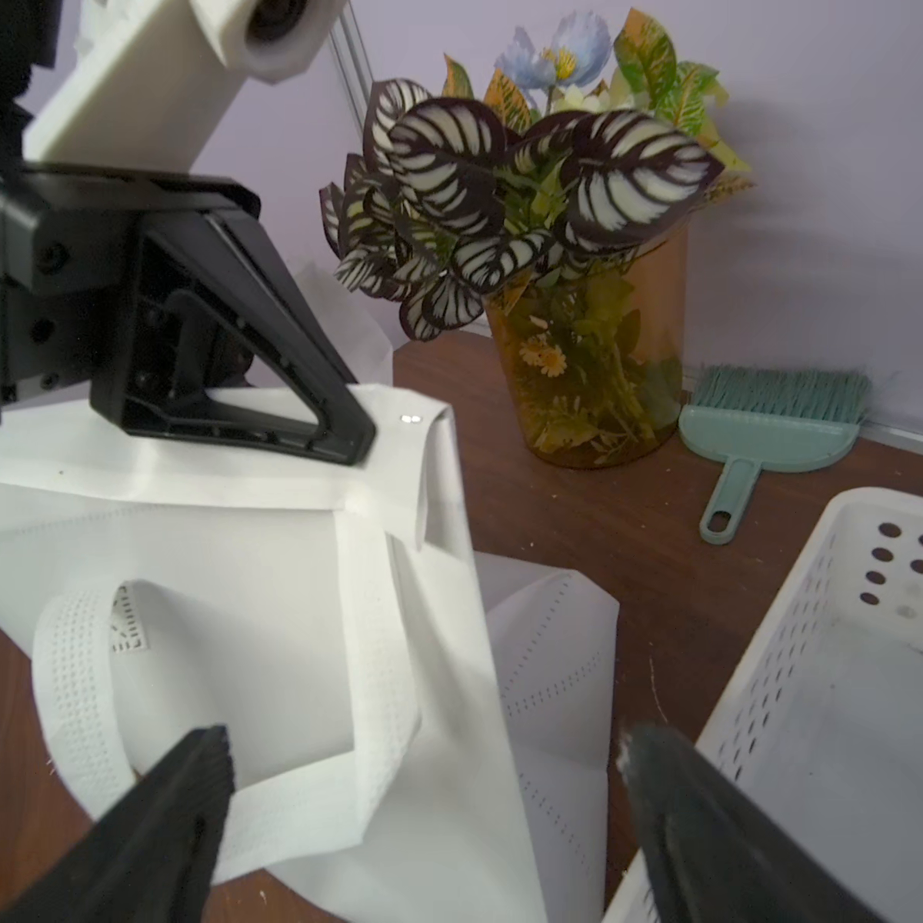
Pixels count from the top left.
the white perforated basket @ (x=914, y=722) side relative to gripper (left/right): Right
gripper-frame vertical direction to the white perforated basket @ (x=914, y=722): Down
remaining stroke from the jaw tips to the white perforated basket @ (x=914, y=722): 108 millimeters
